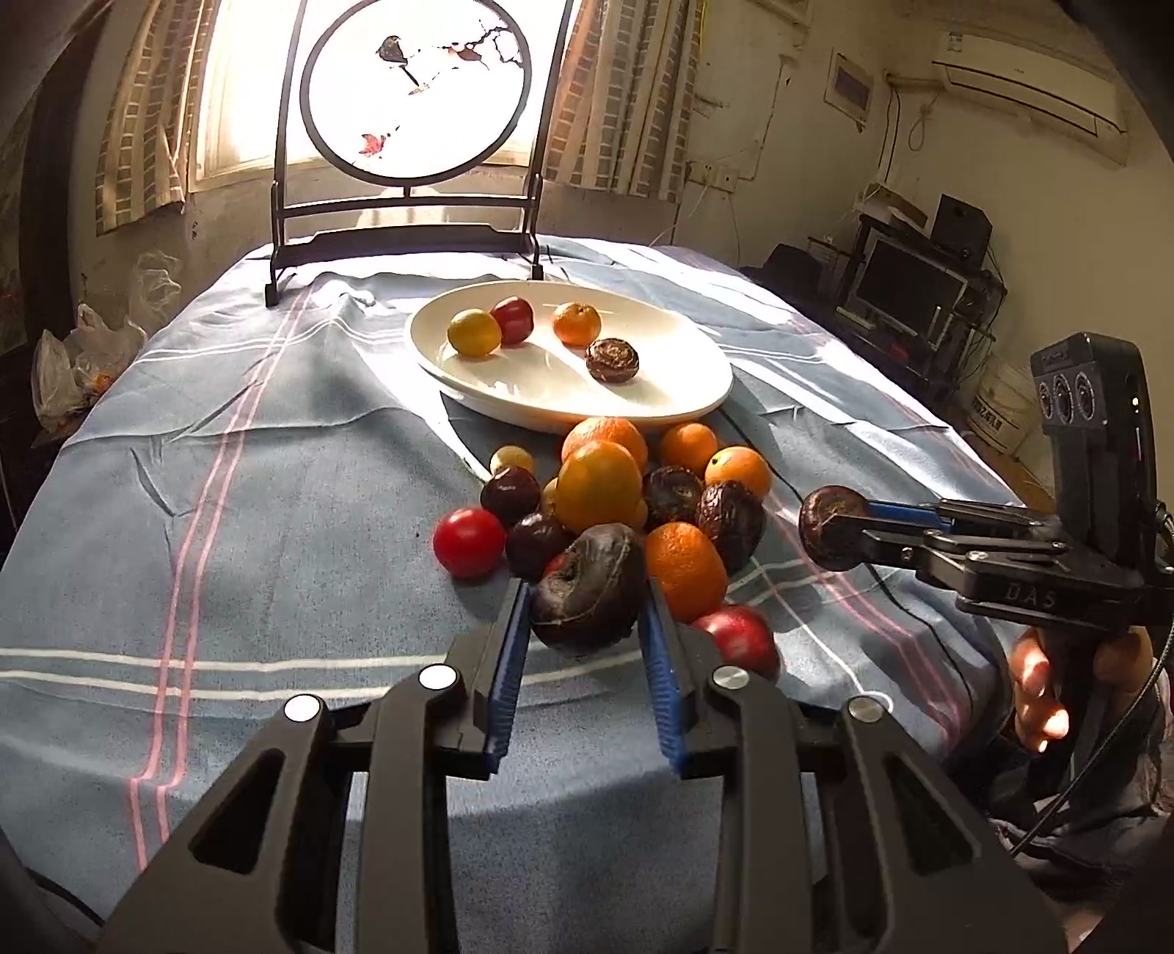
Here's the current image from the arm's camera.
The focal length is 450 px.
Input: The dark wrinkled passion fruit: how wide?
A: 3.5 cm B: 5.0 cm C: 2.5 cm D: 7.2 cm
Output: A
Input: Of the two, the blue striped cloth and the dark wrinkled passion fruit, which is closest to the camera?
A: the dark wrinkled passion fruit B: the blue striped cloth
Output: A
Input: how far away is the monitor from the camera in this shot
A: 122.3 cm B: 65.9 cm
Output: A
